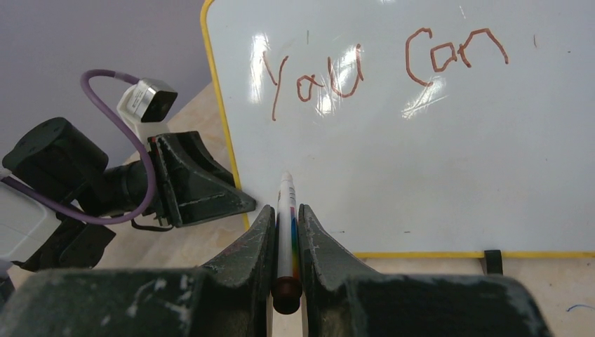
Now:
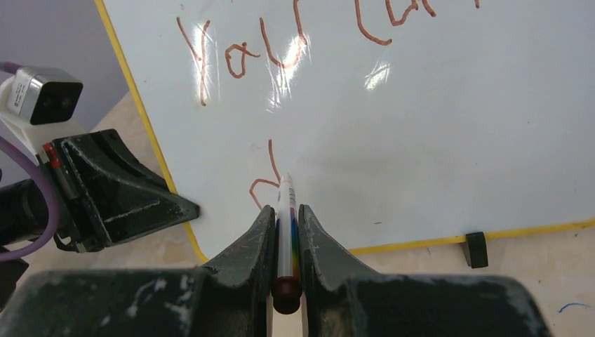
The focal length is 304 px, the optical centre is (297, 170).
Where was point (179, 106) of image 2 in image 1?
[253, 118]
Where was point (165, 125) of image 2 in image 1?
[240, 132]
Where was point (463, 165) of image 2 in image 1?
[485, 189]
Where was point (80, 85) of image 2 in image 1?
[176, 94]
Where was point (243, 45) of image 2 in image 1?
[312, 76]
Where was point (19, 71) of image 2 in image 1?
[140, 81]
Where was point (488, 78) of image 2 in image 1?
[511, 120]
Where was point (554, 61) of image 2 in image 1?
[568, 110]
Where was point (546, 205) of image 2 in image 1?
[558, 231]
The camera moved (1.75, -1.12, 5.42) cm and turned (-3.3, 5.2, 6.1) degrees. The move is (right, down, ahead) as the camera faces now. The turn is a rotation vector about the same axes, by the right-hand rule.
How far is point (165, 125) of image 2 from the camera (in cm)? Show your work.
Match in image 1: (240, 132)
Lens distortion: small
Corrected for the turn = (240, 132) rotated by (3.3, -5.2, -6.1) degrees = (205, 121)
Disparity in x = 205 − 165 = 40 px
Pixels from centre = 205 − 297 = -92 px
Depth = (focal length × move right − pixels from centre × move ahead) ÷ disparity = (304 × 1.75 − (-92) × 5.42) ÷ 40 = (532 − (-498.64)) ÷ 40 = 1030.64 ÷ 40 = 25.8 cm
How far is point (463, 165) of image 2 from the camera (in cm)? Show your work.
Match in image 1: (485, 189)
Lens distortion: small
Corrected for the turn = (485, 189) rotated by (3.3, -5.2, -6.1) degrees = (449, 153)
Disparity in x = 449 − 463 = -14 px
Pixels from centre = 449 − 297 = 152 px
Depth = (focal length × move right − pixels from centre × move ahead) ÷ disparity = (304 × 1.75 − 152 × 5.42) ÷ (-14) = (532 − 823.84) ÷ (-14) = -291.84 ÷ (-14) = 20.8 cm
